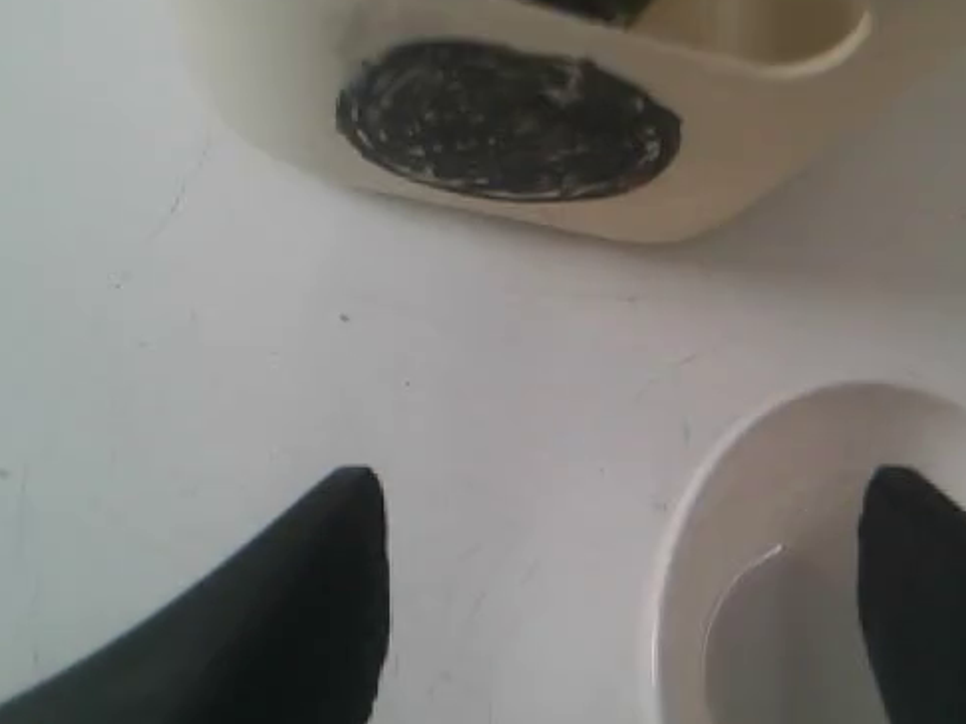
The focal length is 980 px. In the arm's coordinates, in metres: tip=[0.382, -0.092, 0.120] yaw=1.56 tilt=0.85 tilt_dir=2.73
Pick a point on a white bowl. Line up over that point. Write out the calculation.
White bowl: pixel (764, 709)
Where the gripper would land: (415, 605)
Offset right in the picture ≈ 0.083 m
Offset up in the picture ≈ -0.021 m
Picture right, in the arm's axes = (cos(yaw), sin(yaw)) = (cos(1.56), sin(1.56)) = (0.011, 1.000)
Picture up, in the arm's axes = (-sin(yaw), cos(yaw)) = (-1.000, 0.011)
Move = offset right × picture right + offset up × picture up = 0.083 × (0.011, 1.000) + (-0.021) × (-1.000, 0.011) = (0.022, 0.083) m
Target = tip + move = (0.382, -0.092) + (0.022, 0.083) = (0.404, -0.009) m
Length of the move = √(0.022² + 0.083²) = 0.086 m
Lined up already (within 0.02 m)? 0.086 ≥ 0.02, so no
